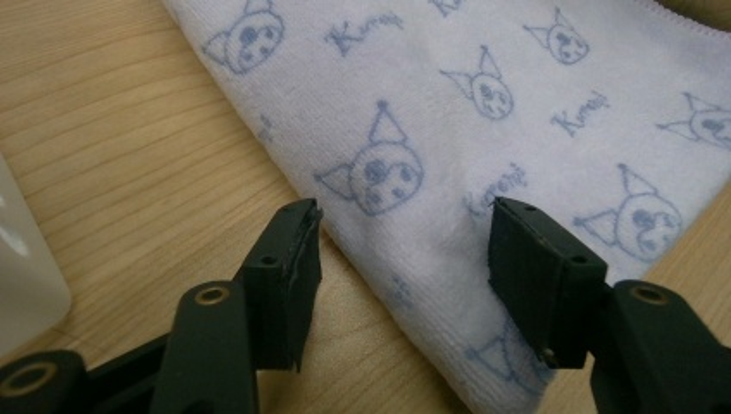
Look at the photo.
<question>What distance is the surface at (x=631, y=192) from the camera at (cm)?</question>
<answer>About 11 centimetres.</answer>
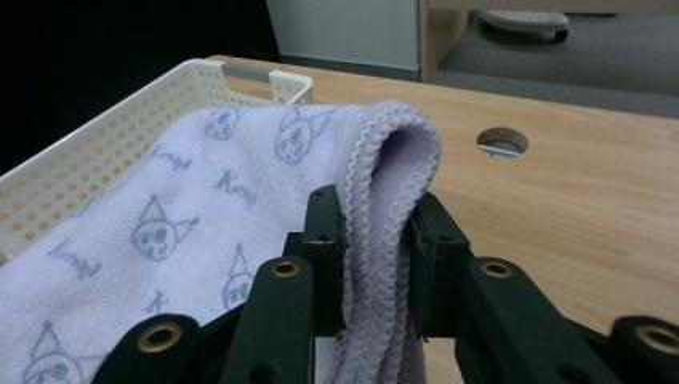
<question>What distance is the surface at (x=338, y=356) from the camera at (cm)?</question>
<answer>About 9 centimetres.</answer>
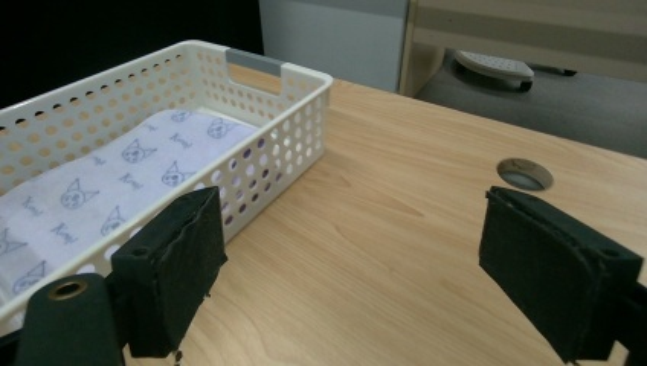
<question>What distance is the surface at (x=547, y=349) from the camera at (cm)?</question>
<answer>About 20 centimetres.</answer>
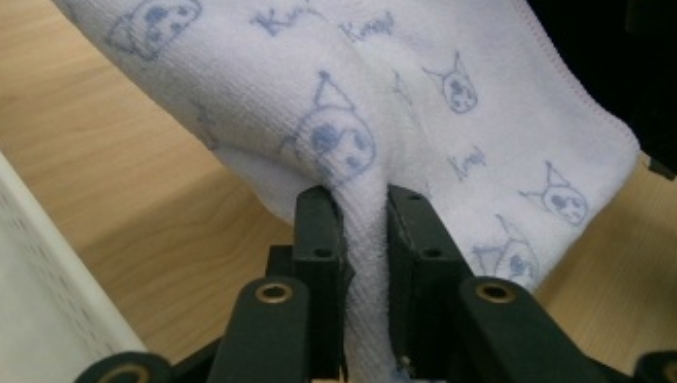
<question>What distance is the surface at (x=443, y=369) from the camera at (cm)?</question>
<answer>About 8 centimetres.</answer>
